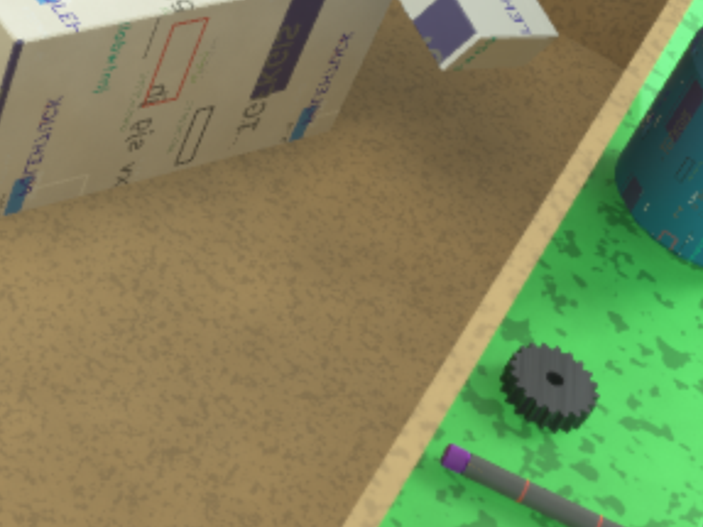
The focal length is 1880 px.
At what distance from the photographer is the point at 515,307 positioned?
2.459 ft

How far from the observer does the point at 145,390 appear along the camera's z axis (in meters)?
0.646

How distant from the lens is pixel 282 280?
0.708m

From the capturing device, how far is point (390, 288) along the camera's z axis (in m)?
0.727

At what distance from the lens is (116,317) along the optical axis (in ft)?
2.180

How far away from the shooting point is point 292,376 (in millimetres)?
676

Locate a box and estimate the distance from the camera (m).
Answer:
(126, 33), 0.642 m

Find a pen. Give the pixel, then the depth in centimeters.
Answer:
(547, 503), 67.2 centimeters

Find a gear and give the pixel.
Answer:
(549, 388)
